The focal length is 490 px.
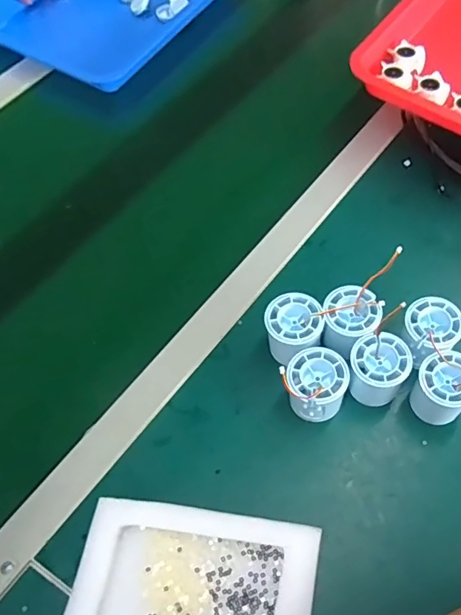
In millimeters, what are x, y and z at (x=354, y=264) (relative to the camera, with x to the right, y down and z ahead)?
(141, -44, 554)

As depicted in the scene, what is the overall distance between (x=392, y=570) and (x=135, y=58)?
72.1 centimetres

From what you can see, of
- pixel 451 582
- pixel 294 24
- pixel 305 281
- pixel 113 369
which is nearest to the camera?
pixel 451 582

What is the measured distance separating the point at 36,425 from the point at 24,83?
44.3 centimetres

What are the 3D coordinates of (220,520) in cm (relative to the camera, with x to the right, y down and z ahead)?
(-0.9, 18.3, 40.0)

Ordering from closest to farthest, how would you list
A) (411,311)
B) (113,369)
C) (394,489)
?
(394,489)
(411,311)
(113,369)

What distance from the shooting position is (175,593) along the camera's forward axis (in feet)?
1.21

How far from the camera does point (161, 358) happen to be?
19.77 inches

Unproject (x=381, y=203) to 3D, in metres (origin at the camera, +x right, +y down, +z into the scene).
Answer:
(0.184, -0.118, 0.600)

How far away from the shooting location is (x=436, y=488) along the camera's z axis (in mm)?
403

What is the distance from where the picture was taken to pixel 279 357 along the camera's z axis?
0.50 m

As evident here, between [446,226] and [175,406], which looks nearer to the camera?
[175,406]

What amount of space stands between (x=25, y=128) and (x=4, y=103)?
33 millimetres

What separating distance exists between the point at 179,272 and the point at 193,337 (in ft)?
1.00

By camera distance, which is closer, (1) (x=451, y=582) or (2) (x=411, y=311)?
(1) (x=451, y=582)

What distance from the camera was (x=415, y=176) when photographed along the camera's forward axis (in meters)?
0.61

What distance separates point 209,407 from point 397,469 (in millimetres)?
190

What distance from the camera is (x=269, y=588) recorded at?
0.36 m

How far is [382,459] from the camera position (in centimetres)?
42.6

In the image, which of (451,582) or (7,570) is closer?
(451,582)

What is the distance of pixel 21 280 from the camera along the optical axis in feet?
2.67

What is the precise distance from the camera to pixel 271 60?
802mm

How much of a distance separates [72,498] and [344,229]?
15.83 inches
